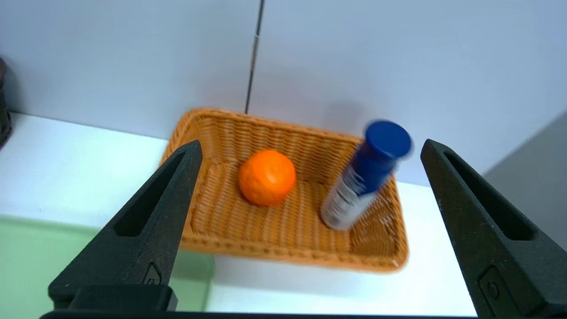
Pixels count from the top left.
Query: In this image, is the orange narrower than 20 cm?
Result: yes
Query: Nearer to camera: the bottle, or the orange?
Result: Closer: the bottle
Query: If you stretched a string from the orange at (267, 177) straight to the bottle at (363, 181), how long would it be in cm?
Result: I'd say 11.7 cm.
